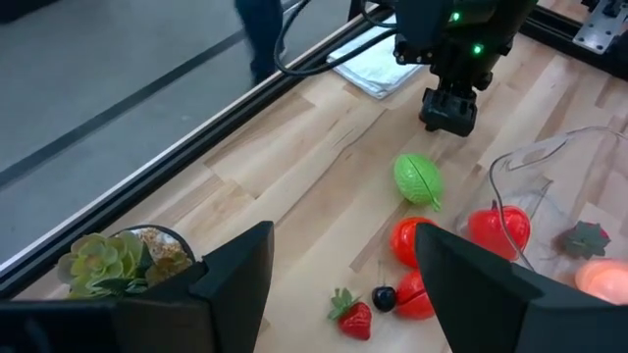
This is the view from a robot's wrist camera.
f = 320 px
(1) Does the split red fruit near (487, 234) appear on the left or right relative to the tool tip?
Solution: right
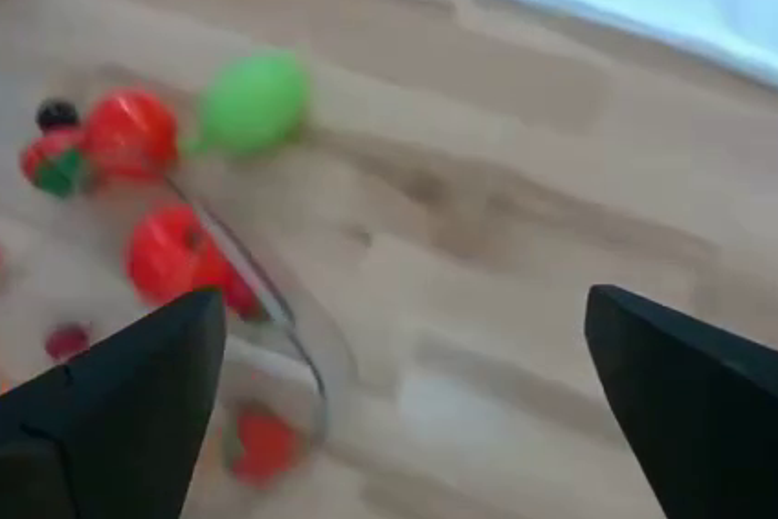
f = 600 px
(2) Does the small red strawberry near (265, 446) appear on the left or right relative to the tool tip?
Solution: left
